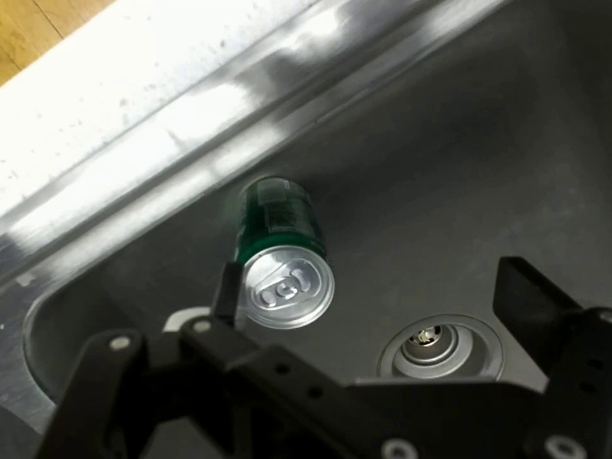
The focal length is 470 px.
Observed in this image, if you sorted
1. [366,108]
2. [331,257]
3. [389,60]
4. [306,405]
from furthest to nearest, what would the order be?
[331,257] → [366,108] → [389,60] → [306,405]

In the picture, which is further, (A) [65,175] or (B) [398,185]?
(B) [398,185]

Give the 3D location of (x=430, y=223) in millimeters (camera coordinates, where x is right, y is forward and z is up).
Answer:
(94, 361, 5)

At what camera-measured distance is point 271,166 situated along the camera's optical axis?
1.072 feet

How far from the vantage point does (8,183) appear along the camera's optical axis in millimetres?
194

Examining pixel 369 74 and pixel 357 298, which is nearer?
pixel 369 74

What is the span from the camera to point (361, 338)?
1.337 ft

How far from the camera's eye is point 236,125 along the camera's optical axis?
195 mm

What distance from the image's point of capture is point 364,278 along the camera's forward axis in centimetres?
37.9

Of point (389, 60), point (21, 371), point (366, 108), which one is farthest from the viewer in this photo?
point (366, 108)

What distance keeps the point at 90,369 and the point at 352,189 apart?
263 mm

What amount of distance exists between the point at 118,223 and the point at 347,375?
0.28 m

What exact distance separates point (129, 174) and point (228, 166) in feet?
0.14

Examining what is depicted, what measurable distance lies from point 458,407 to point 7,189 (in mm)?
195

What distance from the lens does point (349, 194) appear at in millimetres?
343

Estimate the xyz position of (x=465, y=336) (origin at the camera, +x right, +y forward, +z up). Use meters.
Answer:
(0.140, 0.422, -0.095)

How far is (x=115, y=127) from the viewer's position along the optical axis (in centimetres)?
18.9

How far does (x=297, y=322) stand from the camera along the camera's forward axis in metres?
0.26

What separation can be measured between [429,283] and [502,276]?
23.0 centimetres

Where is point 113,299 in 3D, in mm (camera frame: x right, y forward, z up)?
(-142, 338, -52)

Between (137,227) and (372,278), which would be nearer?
(137,227)

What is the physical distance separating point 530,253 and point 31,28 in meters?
1.10

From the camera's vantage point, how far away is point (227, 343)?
108mm
